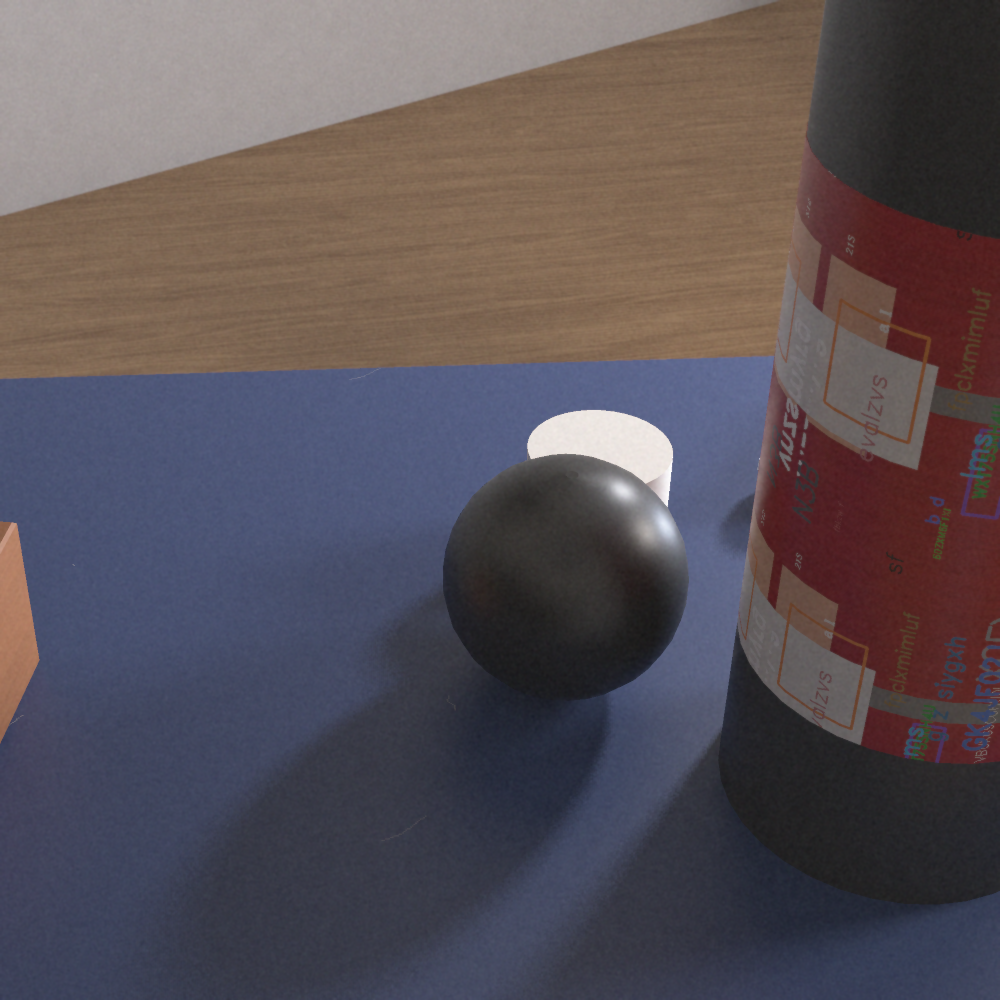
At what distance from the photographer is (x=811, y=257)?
29.6 cm

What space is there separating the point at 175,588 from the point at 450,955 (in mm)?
136

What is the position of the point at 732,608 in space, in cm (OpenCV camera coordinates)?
(5.9, 2.8, 42.9)

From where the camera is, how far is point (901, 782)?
0.331 m

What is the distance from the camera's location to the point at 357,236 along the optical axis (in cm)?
376.8

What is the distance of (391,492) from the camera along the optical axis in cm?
46.7

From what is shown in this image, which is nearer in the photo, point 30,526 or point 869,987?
point 869,987

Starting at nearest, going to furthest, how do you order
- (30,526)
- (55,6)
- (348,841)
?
(348,841) → (30,526) → (55,6)

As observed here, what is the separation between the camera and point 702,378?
1.713ft

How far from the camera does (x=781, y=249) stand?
3778mm

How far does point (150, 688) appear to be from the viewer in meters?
0.397

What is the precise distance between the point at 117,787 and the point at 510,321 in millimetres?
3130

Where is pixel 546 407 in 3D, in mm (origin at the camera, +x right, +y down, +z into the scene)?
(14, -28, 506)

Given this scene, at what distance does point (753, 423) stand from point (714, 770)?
150 millimetres

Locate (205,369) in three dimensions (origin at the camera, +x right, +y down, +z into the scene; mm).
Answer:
(-571, -253, 3275)

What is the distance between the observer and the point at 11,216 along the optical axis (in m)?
3.798

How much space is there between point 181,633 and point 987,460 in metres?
0.209

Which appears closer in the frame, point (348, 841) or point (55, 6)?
point (348, 841)

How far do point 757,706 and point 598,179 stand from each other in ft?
12.470

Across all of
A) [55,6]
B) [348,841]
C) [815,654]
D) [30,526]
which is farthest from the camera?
[55,6]

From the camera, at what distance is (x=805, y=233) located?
0.298 m

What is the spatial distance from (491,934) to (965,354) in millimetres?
149
